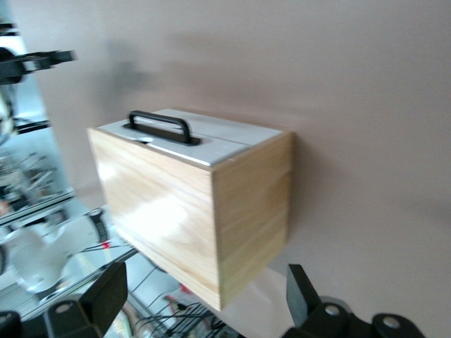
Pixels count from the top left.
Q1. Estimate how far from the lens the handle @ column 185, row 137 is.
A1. around 16.5 inches

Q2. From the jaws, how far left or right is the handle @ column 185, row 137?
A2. 2.0 inches to the left

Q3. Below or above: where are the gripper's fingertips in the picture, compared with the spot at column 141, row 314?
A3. above

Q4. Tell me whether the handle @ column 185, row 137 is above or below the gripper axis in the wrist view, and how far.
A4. 3.1 inches up

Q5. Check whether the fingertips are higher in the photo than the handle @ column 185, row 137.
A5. no

